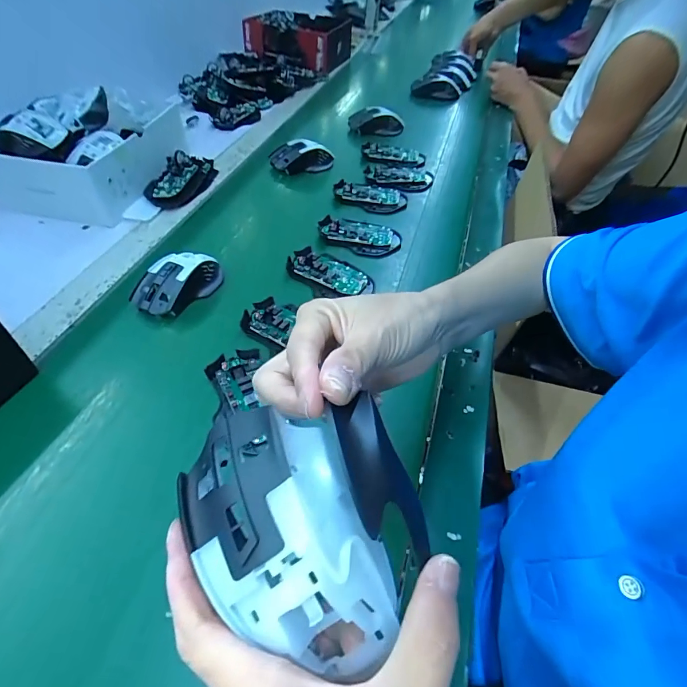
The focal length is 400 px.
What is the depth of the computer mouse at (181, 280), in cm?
48.1
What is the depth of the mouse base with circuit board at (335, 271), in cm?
51.4
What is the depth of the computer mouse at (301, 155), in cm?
71.3
